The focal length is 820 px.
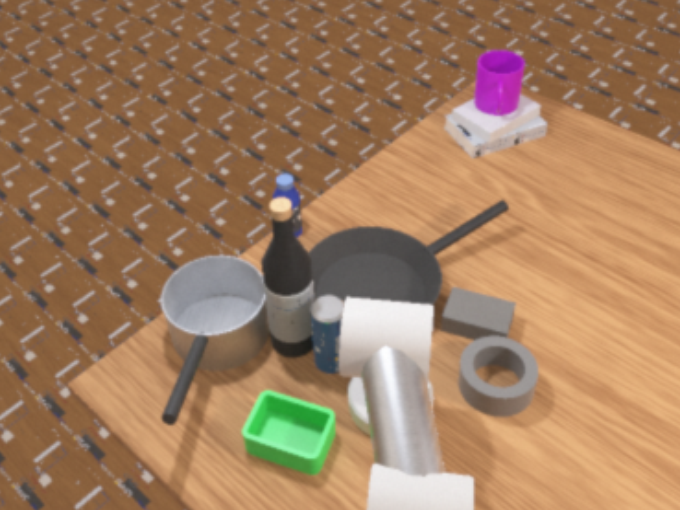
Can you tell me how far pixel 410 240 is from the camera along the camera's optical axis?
1465 mm

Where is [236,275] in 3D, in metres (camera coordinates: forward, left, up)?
(1.393, 0.177, -0.034)

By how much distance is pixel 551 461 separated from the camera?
3.953 feet

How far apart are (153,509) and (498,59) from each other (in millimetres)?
1287

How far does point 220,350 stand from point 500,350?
0.433m

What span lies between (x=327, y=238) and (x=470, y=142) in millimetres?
403

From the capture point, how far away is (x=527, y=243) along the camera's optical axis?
1.507 m

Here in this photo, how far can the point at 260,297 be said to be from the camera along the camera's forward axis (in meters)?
1.382

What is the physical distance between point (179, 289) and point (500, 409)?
0.546 meters

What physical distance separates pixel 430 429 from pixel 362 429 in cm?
33.6

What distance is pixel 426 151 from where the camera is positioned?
1.701m

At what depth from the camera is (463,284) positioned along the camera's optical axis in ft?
4.731

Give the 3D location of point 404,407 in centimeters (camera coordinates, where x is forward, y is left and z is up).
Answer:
(91.9, -7.0, -16.7)

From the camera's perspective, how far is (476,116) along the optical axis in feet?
5.519

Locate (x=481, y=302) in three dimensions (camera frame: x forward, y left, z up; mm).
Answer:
(1361, -229, -76)

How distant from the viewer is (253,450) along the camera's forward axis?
1204 mm

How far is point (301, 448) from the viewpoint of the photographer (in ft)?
3.999
